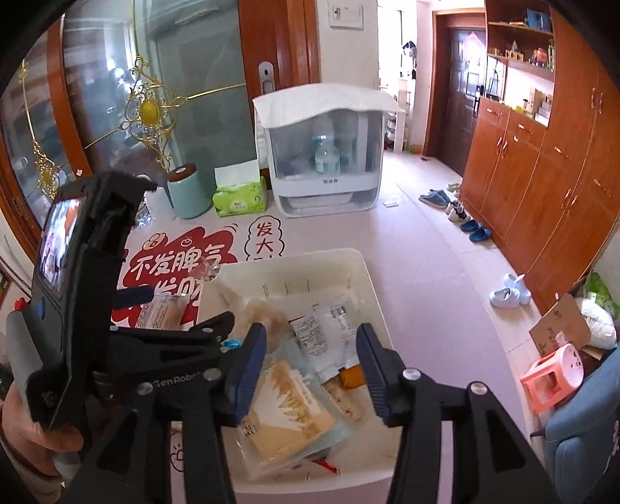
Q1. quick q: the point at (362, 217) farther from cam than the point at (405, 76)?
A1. Nope

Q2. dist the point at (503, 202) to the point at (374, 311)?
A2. Around 70 inches, point to point.

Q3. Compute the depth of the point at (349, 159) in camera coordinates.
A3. 18 inches or so.

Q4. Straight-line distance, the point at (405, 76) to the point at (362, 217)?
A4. Approximately 113 inches.

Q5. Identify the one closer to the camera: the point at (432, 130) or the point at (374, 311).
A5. The point at (374, 311) is closest.

